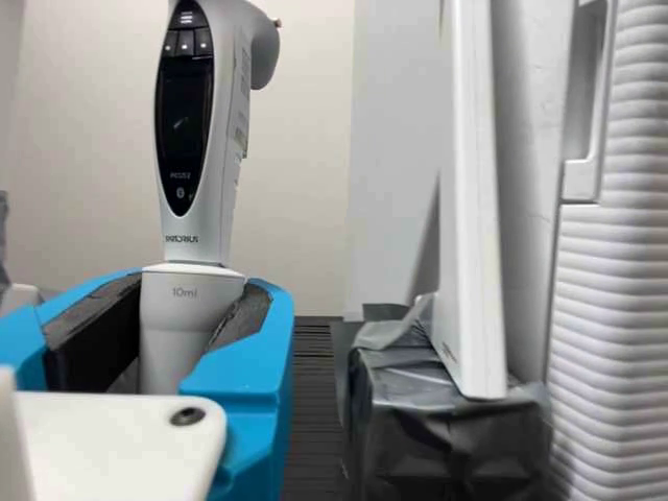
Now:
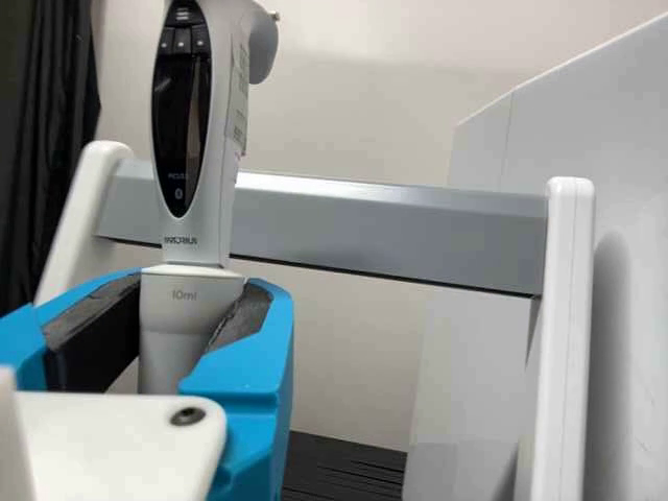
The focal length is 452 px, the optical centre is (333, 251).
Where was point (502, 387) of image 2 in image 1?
[423, 135]
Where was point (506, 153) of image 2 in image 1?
out of view
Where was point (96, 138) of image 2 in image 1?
out of view
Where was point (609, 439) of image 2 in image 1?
[512, 88]
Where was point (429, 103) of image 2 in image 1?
out of view
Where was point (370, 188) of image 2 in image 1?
out of view
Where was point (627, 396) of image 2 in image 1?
[523, 41]
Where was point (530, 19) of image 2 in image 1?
out of view
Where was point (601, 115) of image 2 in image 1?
out of view
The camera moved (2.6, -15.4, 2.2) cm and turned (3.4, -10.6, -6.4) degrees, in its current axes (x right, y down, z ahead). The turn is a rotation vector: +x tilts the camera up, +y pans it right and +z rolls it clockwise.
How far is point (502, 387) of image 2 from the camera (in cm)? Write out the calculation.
Same point in image 1: (423, 135)
Lens distortion: small
Without the rotation = (423, 135) rotated by (-3.4, 10.6, 6.4) degrees = (524, 173)
Parallax in y = 173 - 387 = -214 px
Pixels from centre = 173 - 251 = -78 px
Depth = (focal length * move down - pixels from centre * move ahead) / parallax = (452 * (-15.4) - (-78) * 2.2) / (-214) = (-6960.8 - (-171.6)) / (-214) = -6789.2 / (-214) = 31.7 cm
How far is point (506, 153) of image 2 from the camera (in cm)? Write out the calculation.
Same point in image 1: out of view, so can't triangulate
Depth: about 36.4 cm
